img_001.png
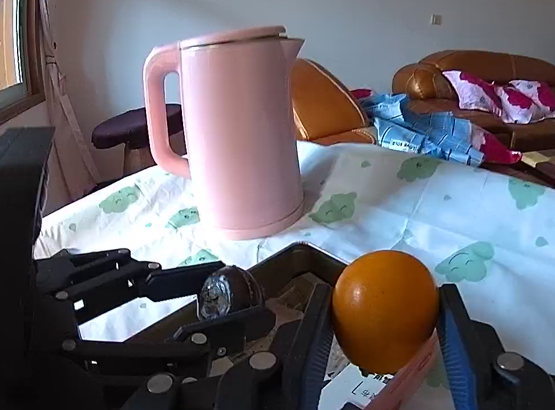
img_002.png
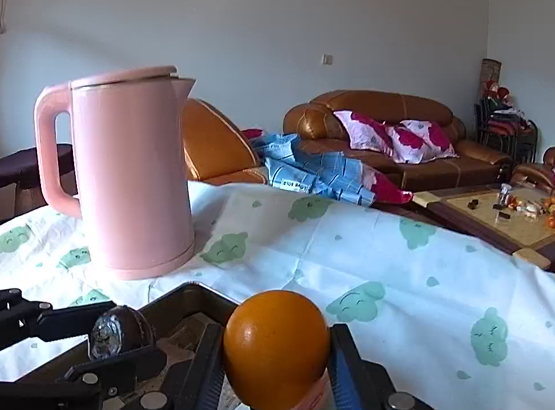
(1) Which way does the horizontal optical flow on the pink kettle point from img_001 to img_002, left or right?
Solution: left
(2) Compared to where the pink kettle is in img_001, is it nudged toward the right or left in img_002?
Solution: left
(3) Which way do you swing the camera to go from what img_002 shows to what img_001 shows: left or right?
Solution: left
